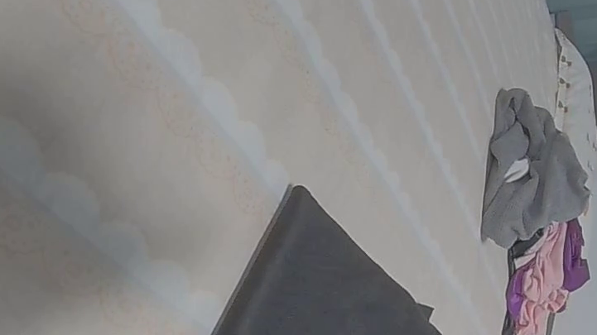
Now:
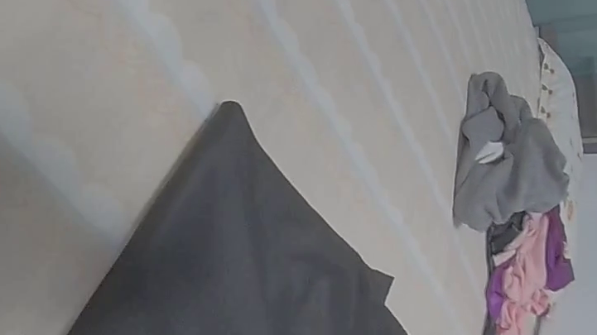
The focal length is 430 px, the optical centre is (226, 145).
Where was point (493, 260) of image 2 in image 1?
[514, 264]
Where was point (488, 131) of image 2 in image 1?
[514, 149]
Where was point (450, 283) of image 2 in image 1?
[476, 294]
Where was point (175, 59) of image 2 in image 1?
[260, 158]
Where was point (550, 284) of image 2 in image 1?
[567, 285]
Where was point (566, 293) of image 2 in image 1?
[581, 291]
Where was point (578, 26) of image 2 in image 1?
[593, 14]
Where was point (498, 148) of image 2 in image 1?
[523, 165]
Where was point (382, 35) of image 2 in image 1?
[425, 80]
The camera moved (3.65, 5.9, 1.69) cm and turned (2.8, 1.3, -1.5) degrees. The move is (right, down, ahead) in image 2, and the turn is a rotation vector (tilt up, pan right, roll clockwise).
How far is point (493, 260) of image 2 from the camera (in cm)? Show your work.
Match in image 1: (514, 264)
Lens distortion: too large to triangulate
Estimated depth ≈ 61.6 cm
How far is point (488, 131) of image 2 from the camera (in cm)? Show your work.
Match in image 1: (514, 149)
Lens distortion: too large to triangulate
Estimated depth ≈ 50.3 cm
